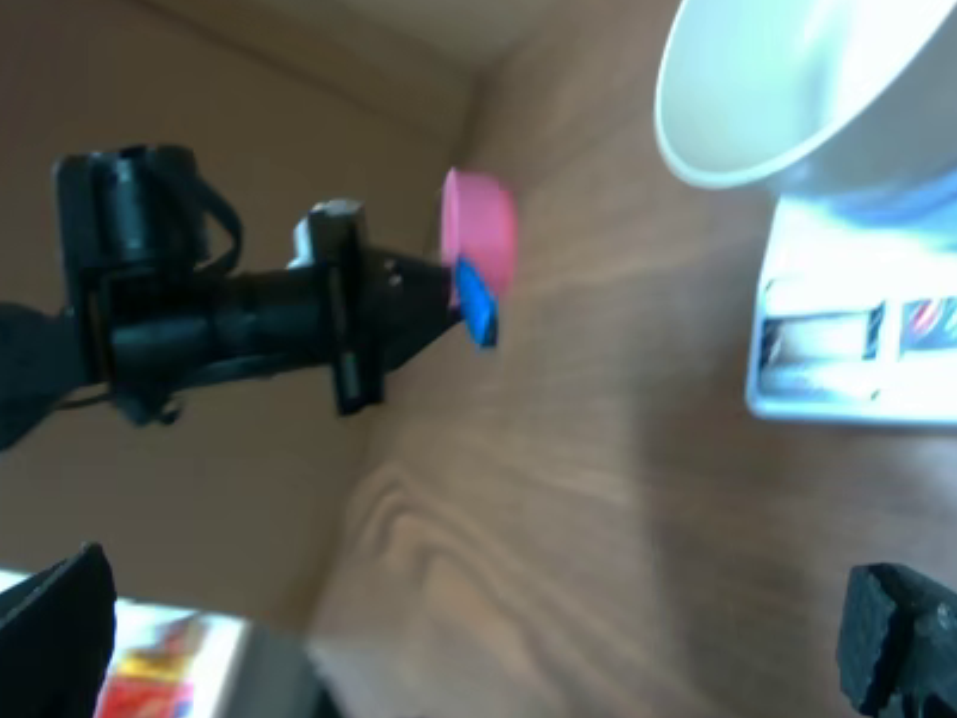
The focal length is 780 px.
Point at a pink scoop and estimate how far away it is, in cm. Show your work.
Location: (480, 232)
Edge pixels: (442, 233), (516, 233)
Apparent size = 516 - 442 = 74 px
True size ≈ 3.8 cm
Distance from the camera = focal length × true size / apparent size = 780 × 3.8 / 74 = 40.1 cm
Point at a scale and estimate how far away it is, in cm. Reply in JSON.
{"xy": [946, 306], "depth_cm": 27.6}
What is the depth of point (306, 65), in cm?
99.6
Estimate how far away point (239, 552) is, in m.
0.932
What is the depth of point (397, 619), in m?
0.702
